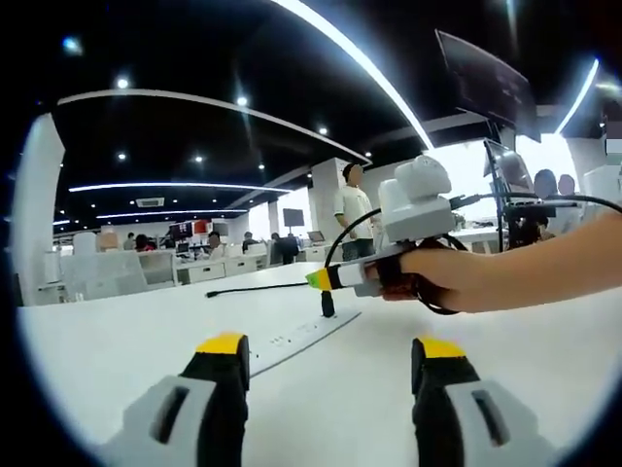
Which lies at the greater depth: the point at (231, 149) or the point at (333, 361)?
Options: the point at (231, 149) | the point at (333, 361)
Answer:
the point at (231, 149)
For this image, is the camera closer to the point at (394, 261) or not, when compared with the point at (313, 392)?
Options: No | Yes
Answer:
No
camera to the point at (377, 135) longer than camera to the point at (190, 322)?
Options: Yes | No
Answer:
Yes
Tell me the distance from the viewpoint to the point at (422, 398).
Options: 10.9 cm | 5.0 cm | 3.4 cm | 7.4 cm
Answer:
7.4 cm
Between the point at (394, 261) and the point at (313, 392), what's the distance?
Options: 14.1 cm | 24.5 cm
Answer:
14.1 cm
